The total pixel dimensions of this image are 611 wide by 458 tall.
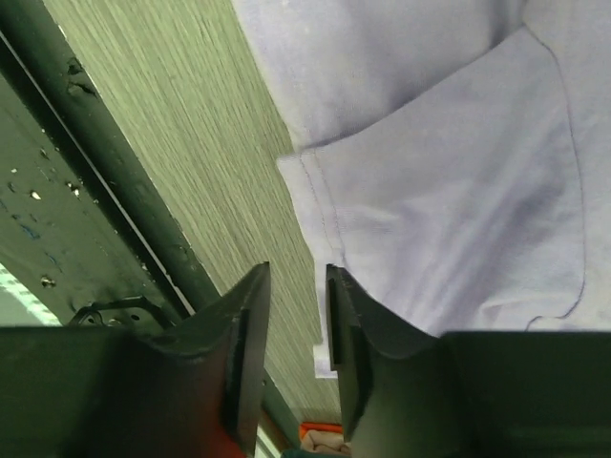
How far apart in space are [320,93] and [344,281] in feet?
0.273

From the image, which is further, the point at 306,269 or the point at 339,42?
the point at 306,269

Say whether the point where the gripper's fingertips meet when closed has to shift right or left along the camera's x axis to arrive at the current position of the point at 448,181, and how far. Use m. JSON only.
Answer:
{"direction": "right", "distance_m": 0.068}

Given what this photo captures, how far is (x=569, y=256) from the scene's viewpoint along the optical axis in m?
0.184

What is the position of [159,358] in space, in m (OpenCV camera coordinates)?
(-0.016, 0.014, 0.040)

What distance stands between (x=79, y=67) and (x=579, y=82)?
224mm

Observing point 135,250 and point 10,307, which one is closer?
point 135,250

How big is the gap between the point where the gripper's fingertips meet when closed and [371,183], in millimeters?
61

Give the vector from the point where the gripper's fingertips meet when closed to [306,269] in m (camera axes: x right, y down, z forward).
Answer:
(0.003, 0.007, 0.076)

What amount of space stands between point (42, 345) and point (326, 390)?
30.6 cm

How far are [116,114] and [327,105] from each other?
103 millimetres

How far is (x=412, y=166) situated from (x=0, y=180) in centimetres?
23.4

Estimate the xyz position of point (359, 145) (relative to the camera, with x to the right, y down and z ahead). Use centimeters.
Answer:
(2.4, -3.8, 17.0)

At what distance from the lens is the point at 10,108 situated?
18.9 cm

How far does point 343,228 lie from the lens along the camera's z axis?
0.659 ft

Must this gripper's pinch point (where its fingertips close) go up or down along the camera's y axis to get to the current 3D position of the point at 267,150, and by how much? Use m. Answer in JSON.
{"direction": "up", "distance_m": 0.056}

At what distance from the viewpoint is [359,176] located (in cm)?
18.0

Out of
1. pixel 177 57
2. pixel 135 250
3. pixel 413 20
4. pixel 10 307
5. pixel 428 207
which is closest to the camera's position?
pixel 413 20

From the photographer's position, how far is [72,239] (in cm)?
24.0

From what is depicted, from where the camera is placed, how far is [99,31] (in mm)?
157

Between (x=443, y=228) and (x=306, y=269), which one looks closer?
(x=443, y=228)

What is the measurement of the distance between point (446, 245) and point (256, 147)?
0.361 ft

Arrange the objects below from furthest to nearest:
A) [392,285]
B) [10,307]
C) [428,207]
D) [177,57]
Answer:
[10,307] → [392,285] → [428,207] → [177,57]

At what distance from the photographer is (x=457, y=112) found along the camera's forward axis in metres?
0.153

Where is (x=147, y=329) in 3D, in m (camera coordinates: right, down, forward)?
(-0.121, 0.077, 0.282)

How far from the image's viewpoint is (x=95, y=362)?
0.032 m

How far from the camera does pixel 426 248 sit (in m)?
0.200
